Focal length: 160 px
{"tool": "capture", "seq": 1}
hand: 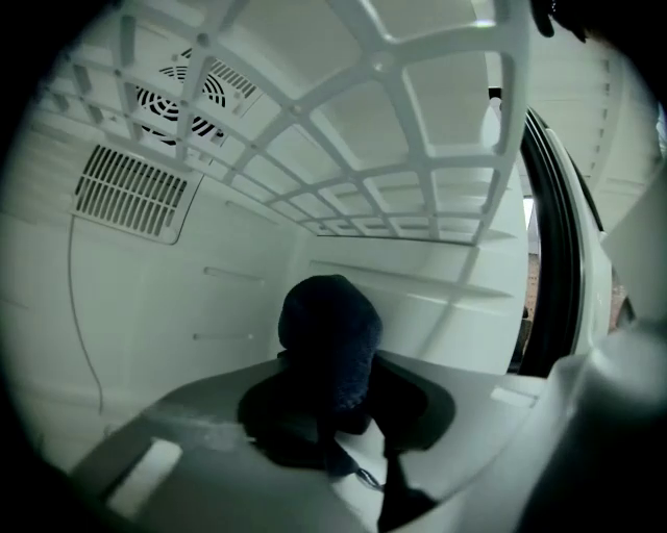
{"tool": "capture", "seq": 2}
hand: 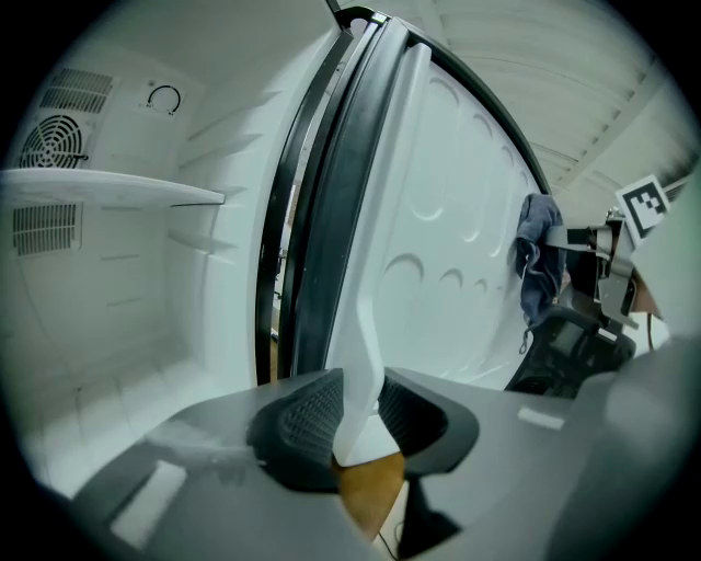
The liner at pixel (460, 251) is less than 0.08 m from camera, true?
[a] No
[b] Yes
[a]
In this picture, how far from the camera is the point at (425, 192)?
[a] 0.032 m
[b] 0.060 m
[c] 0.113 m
[c]
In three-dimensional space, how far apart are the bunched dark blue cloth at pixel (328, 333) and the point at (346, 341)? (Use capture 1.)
0.011 m.
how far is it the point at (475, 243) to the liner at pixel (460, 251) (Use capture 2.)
0.027 m.
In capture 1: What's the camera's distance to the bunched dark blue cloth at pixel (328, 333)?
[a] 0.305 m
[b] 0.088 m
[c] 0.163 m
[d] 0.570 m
[b]
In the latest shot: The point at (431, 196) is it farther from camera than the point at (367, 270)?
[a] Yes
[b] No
[a]
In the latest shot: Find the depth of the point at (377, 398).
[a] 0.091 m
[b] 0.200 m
[a]
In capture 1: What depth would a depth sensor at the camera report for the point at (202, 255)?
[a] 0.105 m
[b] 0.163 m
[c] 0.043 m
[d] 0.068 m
[a]
